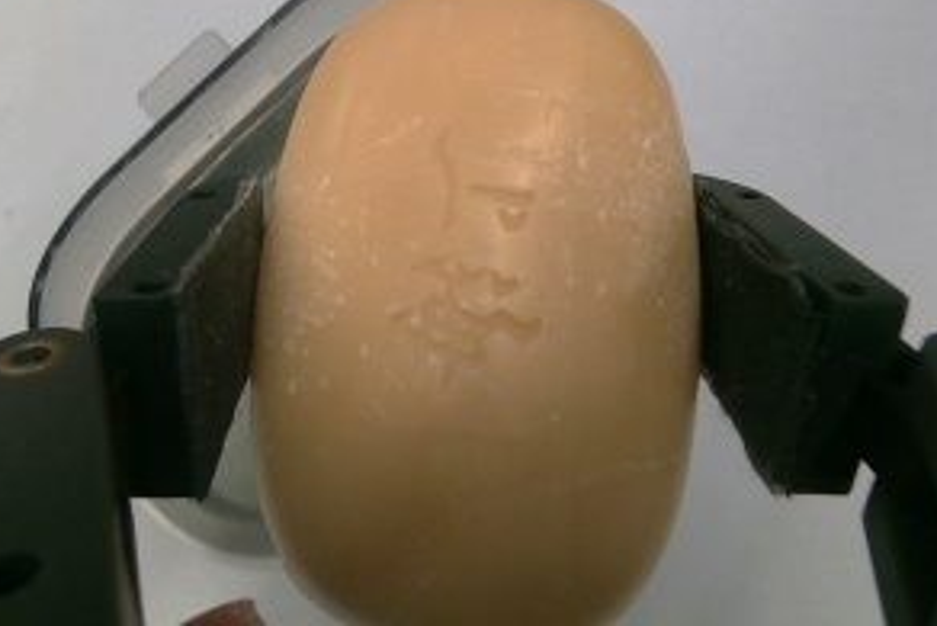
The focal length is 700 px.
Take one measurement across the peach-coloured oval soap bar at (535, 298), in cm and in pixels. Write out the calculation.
Actual size ≈ 5.8 cm
Edges: (258, 298), (697, 298)
Size in the image = 697 − 258 = 439 px
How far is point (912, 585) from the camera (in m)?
0.065
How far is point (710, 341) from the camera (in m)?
0.096
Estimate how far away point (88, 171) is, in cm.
19.8
